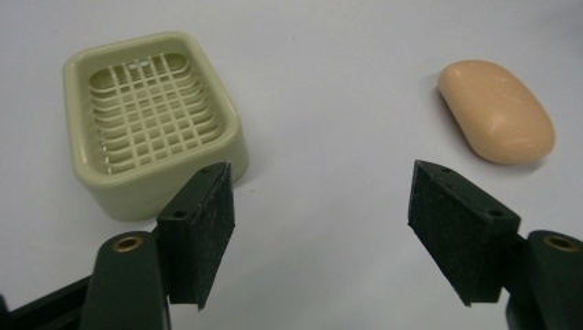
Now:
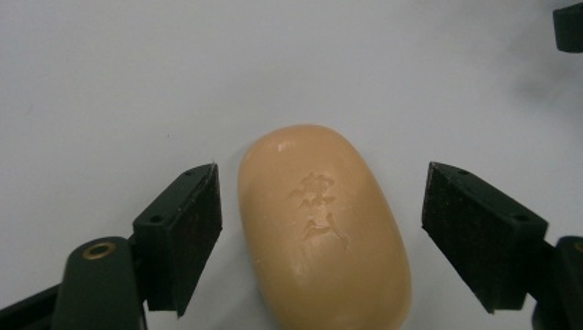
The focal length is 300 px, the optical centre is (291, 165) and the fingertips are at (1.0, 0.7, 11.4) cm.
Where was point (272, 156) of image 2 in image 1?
[455, 78]
